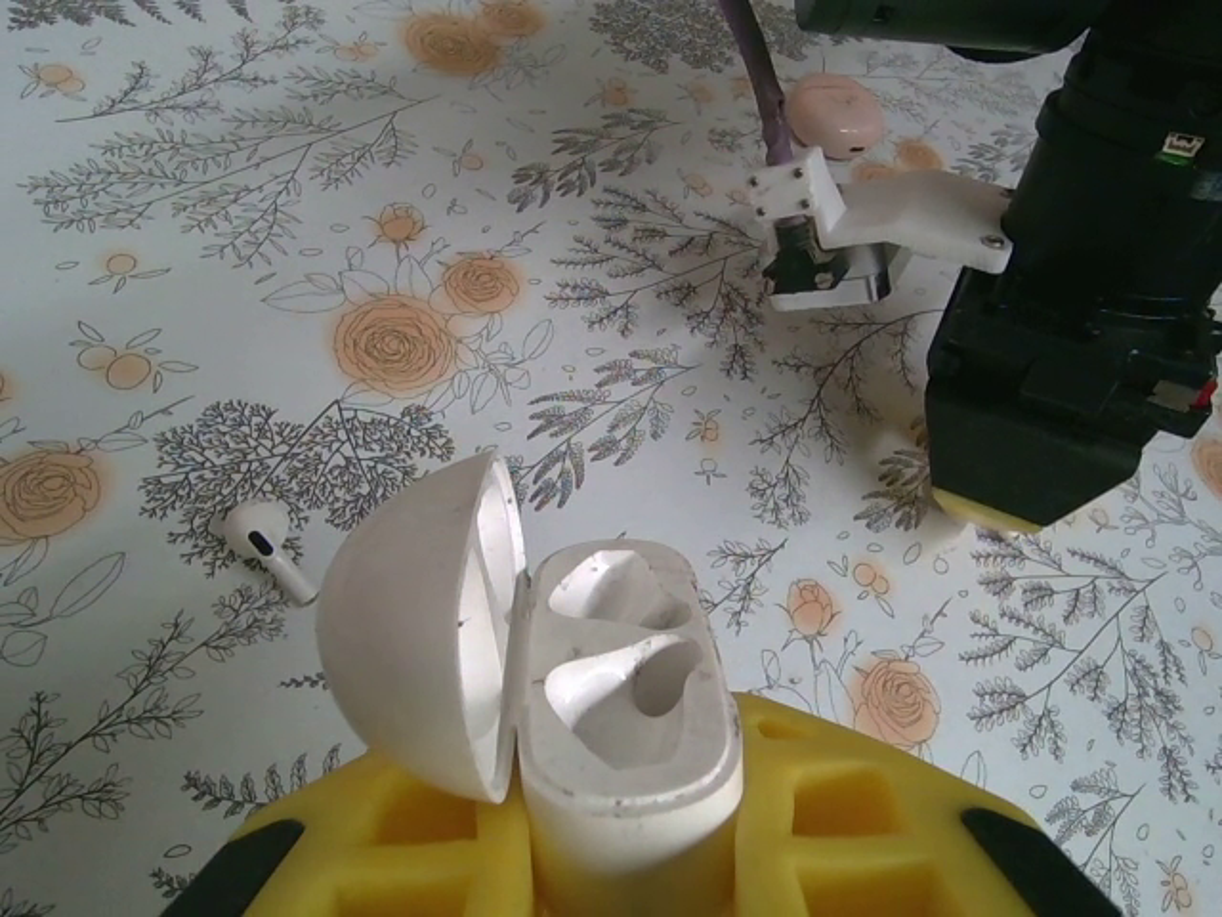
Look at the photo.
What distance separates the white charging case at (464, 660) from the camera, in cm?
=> 5.8 cm
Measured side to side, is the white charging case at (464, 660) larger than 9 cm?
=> no
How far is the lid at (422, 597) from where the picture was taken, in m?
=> 0.060 m
